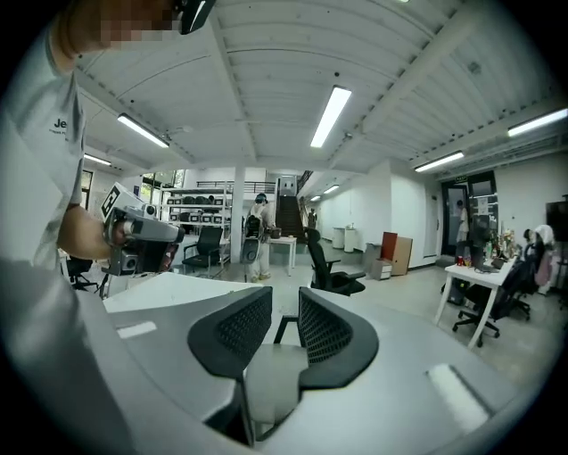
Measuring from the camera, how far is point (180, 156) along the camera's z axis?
2.723m

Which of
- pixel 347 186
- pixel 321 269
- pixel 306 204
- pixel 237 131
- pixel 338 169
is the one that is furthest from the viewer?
pixel 306 204

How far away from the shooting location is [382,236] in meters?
2.946

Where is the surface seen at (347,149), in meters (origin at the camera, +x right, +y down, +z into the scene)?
(1.320, -1.610, 2.395)

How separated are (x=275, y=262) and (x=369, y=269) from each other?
7.794 feet

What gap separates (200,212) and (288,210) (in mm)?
3185

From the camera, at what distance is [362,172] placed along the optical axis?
349.7cm

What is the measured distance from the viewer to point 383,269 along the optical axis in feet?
7.685

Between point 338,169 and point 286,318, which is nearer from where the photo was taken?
point 286,318

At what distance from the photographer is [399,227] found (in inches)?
104.60

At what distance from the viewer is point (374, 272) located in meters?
2.536

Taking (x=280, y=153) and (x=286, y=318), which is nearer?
(x=286, y=318)

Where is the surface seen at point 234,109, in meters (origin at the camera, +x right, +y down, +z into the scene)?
(-0.717, -1.685, 1.466)

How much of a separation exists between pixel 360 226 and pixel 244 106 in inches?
164.14

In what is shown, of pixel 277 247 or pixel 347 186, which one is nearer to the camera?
pixel 277 247

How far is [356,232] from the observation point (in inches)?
158.41

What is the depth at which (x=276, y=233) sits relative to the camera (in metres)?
2.881

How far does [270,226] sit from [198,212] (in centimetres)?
212.4

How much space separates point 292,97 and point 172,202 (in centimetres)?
371.8

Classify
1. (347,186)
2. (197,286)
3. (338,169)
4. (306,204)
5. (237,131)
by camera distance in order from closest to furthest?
(197,286) → (237,131) → (338,169) → (347,186) → (306,204)

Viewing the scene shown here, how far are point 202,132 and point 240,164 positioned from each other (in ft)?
4.375

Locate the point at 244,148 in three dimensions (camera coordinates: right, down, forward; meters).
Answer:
(-0.972, -1.946, 2.952)

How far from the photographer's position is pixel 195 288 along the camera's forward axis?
638 mm
